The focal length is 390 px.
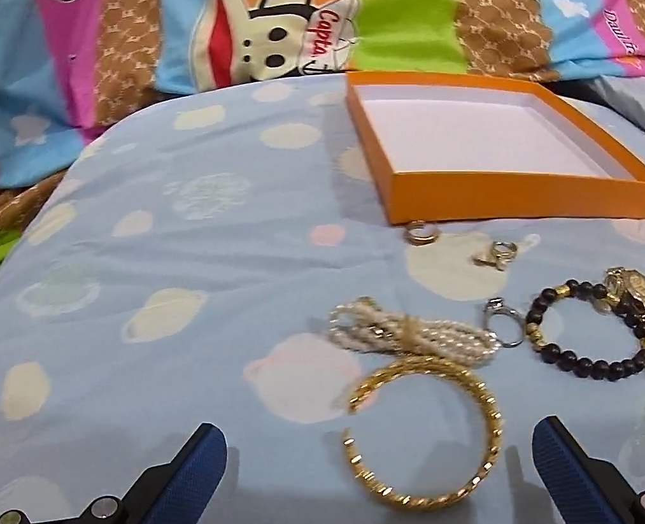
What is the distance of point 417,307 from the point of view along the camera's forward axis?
169 millimetres

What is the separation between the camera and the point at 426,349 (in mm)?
147

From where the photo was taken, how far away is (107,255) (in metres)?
0.21

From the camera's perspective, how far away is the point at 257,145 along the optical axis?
294 millimetres

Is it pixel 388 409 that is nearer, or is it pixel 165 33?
pixel 388 409

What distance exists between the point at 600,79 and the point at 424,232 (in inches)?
18.66

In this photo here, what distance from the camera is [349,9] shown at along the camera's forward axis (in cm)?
42.9

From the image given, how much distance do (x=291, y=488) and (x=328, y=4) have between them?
510mm

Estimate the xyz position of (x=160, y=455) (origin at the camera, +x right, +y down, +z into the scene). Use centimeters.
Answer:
(-6.4, 7.0, 12.6)

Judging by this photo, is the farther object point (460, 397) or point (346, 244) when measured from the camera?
point (346, 244)

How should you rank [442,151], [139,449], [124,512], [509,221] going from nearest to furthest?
[124,512], [139,449], [509,221], [442,151]

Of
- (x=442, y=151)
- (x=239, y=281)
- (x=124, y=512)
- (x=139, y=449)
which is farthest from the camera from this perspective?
(x=442, y=151)

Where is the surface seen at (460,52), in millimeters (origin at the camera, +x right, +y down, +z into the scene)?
(167, -279, 436)

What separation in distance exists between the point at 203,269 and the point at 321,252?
0.06 m

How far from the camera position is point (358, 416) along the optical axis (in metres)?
0.13

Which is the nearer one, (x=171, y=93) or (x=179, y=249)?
(x=179, y=249)

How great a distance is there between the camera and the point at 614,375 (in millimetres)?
128

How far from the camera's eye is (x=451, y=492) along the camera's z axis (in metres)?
0.11

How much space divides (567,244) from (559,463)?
0.15 metres

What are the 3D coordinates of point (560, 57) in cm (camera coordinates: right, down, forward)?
(32.0, -30.6, 42.7)

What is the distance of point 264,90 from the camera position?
39.3cm

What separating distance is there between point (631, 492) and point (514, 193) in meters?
0.17

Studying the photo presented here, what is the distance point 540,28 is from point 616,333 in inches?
19.63
